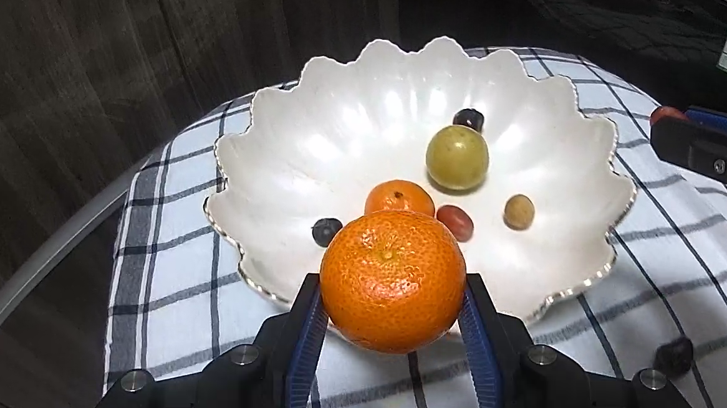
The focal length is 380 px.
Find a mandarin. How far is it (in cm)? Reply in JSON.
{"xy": [391, 269], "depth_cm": 9.9}
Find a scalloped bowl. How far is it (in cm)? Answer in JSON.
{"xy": [356, 126], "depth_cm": 33.9}
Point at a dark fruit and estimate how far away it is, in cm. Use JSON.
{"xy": [675, 356], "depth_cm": 16.8}
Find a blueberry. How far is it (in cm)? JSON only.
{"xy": [467, 114], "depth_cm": 32.1}
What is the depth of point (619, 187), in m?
0.21
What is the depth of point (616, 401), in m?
0.06
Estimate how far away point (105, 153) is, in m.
0.38
